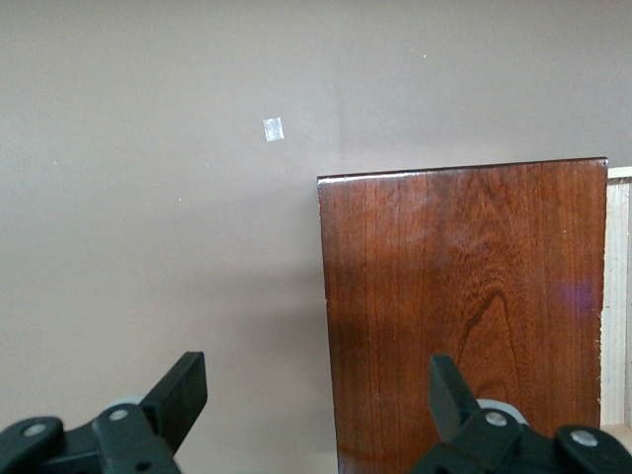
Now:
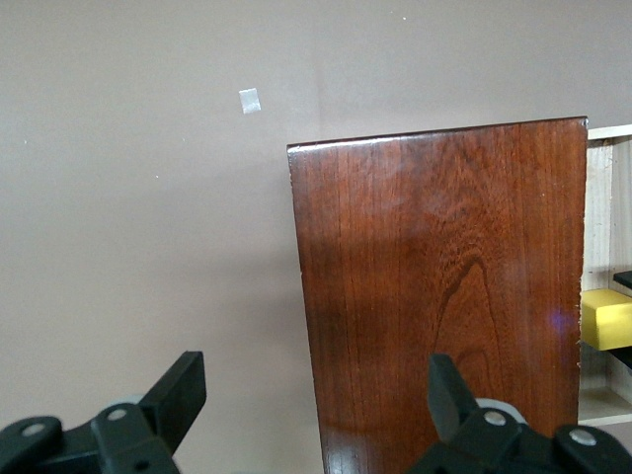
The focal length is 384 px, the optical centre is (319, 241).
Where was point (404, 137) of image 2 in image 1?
[430, 172]
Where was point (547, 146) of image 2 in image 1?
[568, 185]
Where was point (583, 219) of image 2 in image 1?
[603, 256]
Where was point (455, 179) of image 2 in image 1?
[479, 213]
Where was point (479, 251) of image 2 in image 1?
[501, 284]
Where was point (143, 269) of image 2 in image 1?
[161, 289]
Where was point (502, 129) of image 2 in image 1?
[524, 167]
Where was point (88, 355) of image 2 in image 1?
[101, 374]
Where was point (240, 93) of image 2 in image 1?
[264, 122]
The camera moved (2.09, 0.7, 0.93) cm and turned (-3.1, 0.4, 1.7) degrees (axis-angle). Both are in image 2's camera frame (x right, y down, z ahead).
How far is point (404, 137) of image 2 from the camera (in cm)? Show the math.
Match in image 1: (430, 172)
Lens distortion: small
Corrected for the turn = (430, 172) rotated by (3.1, -0.4, -1.7) degrees = (426, 147)
Parallax in x = 426 - 404 = 22 px
Pixels from centre = 426 - 319 = 107 px
Depth = (focal length * move right - pixels from centre * move ahead) / parallax = (384 * 2.09 - 107 * 0.93) / 22 = (802.56 - 99.51) / 22 = 703.05 / 22 = 32.0 cm
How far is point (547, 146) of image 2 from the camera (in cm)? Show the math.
Match in image 1: (568, 185)
Lens distortion: small
Corrected for the turn = (568, 185) rotated by (3.1, -0.4, -1.7) degrees = (565, 156)
Parallax in x = 565 - 547 = 18 px
Pixels from centre = 565 - 319 = 246 px
Depth = (focal length * move right - pixels from centre * move ahead) / parallax = (384 * 2.09 - 246 * 0.93) / 18 = (802.56 - 228.78) / 18 = 573.78 / 18 = 31.9 cm
